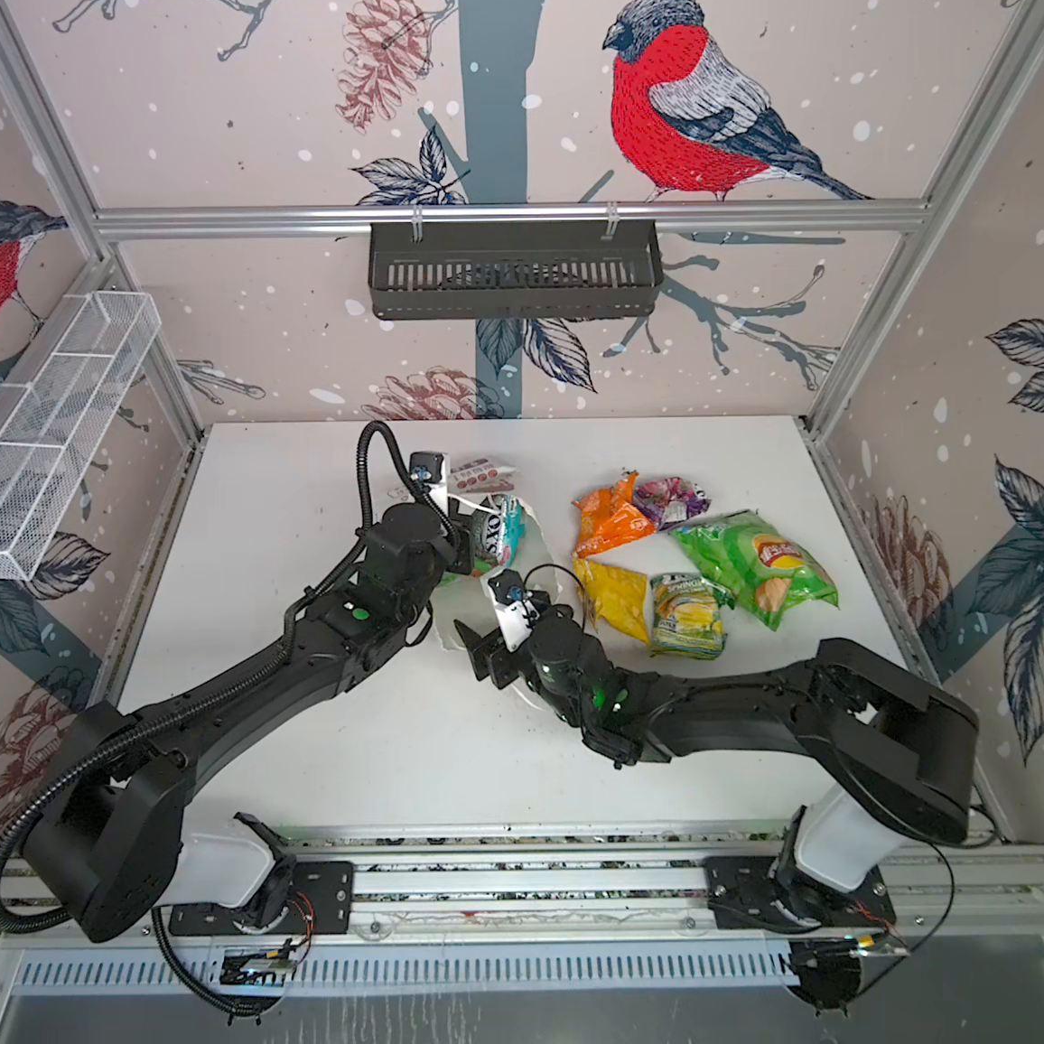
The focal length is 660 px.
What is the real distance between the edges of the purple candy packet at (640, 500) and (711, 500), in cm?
10.7
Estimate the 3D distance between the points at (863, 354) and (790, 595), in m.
0.484
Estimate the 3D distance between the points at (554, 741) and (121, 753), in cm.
55.8
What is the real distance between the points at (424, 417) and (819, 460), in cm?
74.6
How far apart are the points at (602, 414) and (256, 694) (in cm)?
90.4
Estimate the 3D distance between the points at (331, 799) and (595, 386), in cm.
80.7
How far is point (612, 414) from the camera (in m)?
1.255
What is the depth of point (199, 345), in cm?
112.6
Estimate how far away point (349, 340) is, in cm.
111.6
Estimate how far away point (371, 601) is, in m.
0.637
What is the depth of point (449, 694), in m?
0.905
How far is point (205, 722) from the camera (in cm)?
46.8
